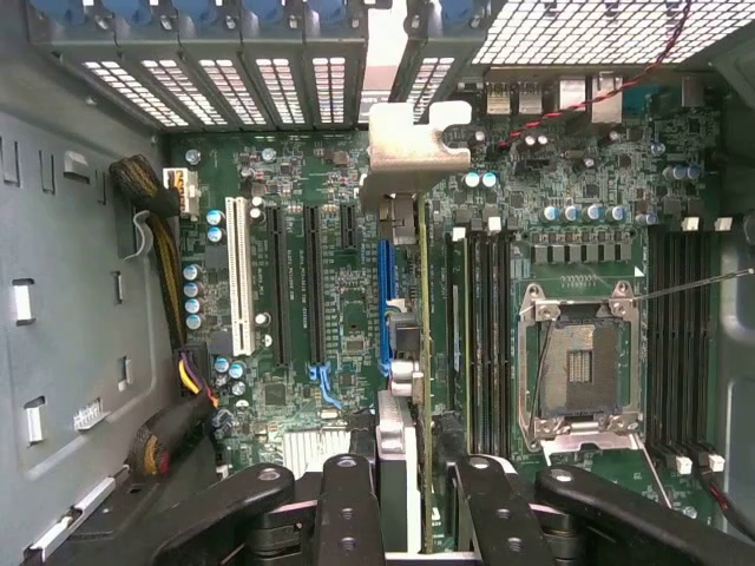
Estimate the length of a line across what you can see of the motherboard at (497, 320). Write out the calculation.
Physical size: about 31.3 cm
Opposite edges: (192, 341), (713, 306)
Size in pixels = sqrt((713 - 192)^2 + (341 - 306)^2) = 522 px
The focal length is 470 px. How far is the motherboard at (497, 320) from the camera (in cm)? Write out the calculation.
Distance from the camera = focal length * physical size / size in pixels = 470 * 31.3 / 522 = 28.2 cm
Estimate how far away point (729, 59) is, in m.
0.220
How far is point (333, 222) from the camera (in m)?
0.265
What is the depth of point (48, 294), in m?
0.156
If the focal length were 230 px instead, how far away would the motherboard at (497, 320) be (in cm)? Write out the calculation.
Distance from the camera = focal length * physical size / size in pixels = 230 * 31.3 / 522 = 13.8 cm
